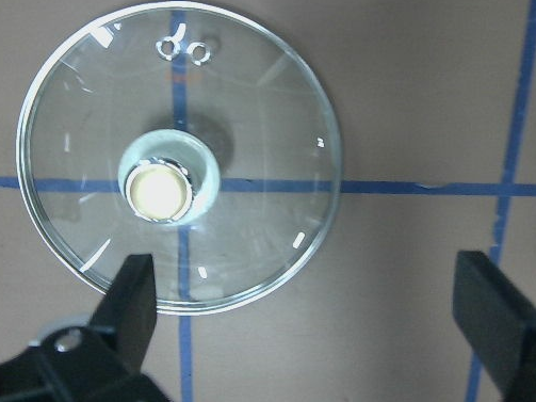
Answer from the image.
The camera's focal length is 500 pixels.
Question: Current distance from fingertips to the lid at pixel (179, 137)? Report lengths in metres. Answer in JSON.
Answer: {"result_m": 0.193}

